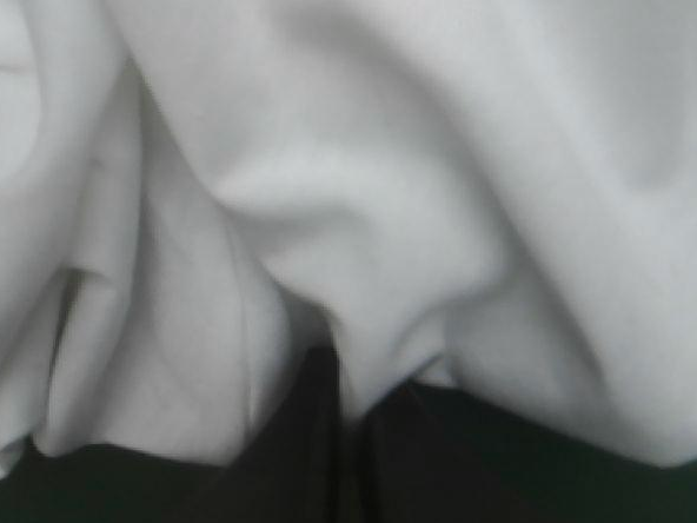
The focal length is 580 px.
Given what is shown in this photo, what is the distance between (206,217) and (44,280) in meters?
0.029

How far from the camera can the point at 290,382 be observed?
0.108m

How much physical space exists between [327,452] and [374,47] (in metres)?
0.057

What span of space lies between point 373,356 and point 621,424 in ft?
0.136

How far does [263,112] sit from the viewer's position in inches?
3.37

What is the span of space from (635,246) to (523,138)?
24 millimetres

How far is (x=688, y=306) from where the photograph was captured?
0.092 m

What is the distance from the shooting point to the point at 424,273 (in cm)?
9.1

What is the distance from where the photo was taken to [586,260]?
88 mm

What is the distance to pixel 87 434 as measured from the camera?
0.390ft

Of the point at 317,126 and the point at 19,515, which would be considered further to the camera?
the point at 19,515

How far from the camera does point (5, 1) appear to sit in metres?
0.090

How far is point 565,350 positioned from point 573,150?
33 mm

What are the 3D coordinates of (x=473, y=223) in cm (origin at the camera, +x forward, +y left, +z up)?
(9.2, -2.0, 0.6)

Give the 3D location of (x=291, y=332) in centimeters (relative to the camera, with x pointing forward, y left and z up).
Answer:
(10.7, 1.0, -1.3)

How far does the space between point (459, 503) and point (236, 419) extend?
52 millimetres

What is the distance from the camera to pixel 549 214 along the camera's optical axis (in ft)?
0.281

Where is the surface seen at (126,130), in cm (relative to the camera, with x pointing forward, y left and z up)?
(9.7, 3.7, 2.2)

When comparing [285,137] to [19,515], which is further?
[19,515]

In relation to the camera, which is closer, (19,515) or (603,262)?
(603,262)

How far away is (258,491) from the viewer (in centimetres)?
7.1
